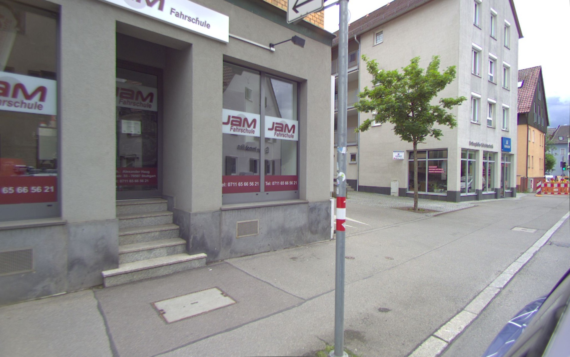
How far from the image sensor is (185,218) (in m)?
4.55

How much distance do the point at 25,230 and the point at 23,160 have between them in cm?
134

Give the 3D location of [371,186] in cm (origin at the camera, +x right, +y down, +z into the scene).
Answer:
(628, 78, 2056)

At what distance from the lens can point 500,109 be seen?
1895 cm

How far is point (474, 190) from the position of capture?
1785 centimetres

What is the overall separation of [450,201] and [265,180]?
1328 cm

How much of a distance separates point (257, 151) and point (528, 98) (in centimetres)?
3557

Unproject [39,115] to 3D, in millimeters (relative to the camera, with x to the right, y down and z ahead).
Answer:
(-2811, -668, 3434)

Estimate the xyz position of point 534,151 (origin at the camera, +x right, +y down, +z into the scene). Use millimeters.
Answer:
(27056, -2442, 31463)

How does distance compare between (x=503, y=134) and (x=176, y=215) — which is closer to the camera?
(x=176, y=215)

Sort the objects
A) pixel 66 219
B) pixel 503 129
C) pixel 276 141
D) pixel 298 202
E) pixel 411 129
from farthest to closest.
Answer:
1. pixel 503 129
2. pixel 411 129
3. pixel 276 141
4. pixel 298 202
5. pixel 66 219

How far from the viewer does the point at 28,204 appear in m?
3.37

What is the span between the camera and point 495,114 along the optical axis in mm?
18873

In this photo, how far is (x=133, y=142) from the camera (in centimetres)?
819

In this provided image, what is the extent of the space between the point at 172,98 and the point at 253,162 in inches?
132

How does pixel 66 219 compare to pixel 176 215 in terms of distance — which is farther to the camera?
pixel 176 215

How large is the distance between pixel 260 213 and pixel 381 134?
16578 mm

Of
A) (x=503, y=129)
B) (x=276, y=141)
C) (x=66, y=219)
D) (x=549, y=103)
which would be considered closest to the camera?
(x=66, y=219)

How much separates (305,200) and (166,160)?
2.76 meters

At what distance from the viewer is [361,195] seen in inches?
703

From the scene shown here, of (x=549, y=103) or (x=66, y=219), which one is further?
(x=549, y=103)

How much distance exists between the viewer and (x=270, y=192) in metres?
5.65

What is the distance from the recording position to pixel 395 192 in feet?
61.8
